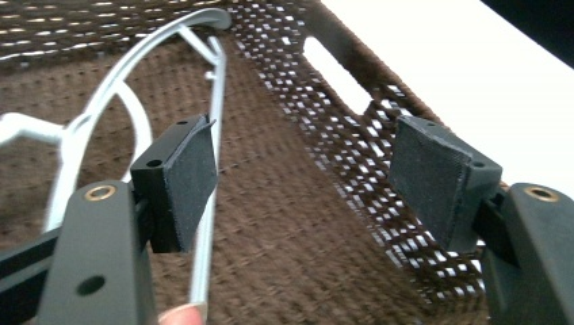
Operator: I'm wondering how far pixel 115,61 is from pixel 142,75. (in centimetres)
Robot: 3.1 centimetres
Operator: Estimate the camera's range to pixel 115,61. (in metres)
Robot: 0.289 metres
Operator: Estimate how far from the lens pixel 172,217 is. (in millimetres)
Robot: 81 millimetres
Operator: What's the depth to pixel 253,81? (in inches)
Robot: 12.5 inches
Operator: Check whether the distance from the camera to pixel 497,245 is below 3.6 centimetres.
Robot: no
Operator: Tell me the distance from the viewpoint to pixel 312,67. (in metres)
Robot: 0.251 metres
